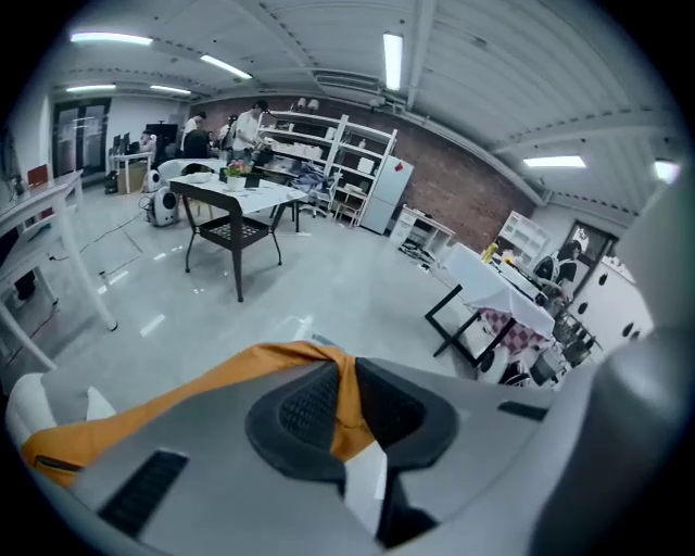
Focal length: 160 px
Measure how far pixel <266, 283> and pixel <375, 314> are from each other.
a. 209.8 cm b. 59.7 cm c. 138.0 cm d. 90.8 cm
d

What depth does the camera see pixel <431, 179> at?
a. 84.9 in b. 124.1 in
b

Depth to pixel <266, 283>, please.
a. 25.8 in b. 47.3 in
b

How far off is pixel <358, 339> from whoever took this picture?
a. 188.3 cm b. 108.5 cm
b

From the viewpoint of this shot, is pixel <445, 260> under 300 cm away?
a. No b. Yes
b

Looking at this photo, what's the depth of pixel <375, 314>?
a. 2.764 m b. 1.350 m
b

